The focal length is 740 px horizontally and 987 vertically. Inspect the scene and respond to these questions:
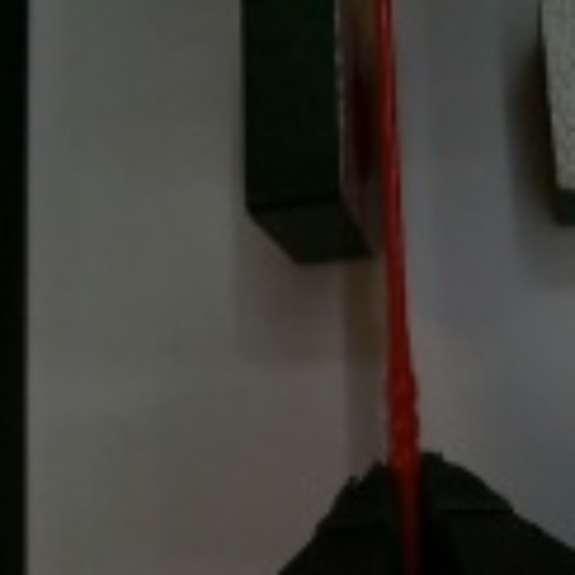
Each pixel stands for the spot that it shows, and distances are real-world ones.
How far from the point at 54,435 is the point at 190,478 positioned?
0.129ft

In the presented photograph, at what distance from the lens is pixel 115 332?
0.203 metres

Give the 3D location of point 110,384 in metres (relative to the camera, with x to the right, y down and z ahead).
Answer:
(-0.046, 0.020, 0.201)

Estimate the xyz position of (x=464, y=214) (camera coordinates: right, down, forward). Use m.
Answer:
(0.042, -0.013, 0.174)

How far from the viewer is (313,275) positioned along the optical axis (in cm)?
18.5

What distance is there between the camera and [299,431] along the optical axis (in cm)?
18.1

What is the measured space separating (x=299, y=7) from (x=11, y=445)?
0.379 ft

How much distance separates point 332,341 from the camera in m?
0.181

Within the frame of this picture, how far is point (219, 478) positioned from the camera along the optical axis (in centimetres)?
18.7

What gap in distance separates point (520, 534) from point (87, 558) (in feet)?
0.434

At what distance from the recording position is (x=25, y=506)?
0.652 feet

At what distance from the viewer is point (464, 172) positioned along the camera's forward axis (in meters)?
0.176

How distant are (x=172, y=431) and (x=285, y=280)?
41 mm

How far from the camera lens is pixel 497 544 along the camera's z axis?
0.094m

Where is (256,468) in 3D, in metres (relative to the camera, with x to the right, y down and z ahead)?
(-0.007, 0.034, 0.184)

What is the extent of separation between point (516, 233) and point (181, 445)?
93mm

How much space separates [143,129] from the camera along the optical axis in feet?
0.688

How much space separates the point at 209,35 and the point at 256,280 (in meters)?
0.054
